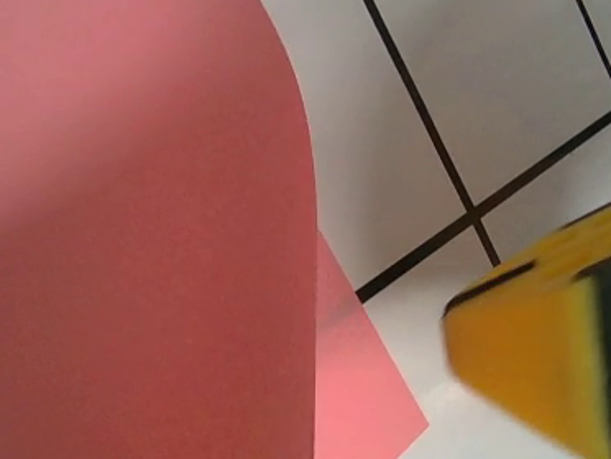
Estimate depth: point (74, 171).
(a) 4.9 centimetres
(b) 13.7 centimetres
(c) 8.2 centimetres
(d) 23.0 centimetres
(b) 13.7 centimetres
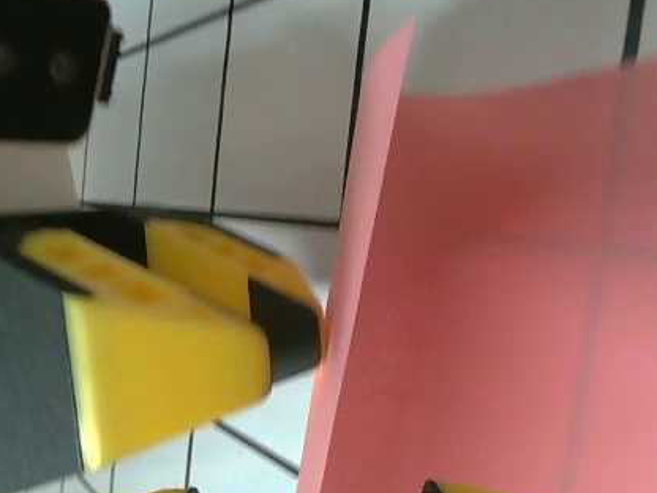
Estimate depth: point (43, 460).
(a) 12.3 centimetres
(b) 7.1 centimetres
(c) 21.4 centimetres
(a) 12.3 centimetres
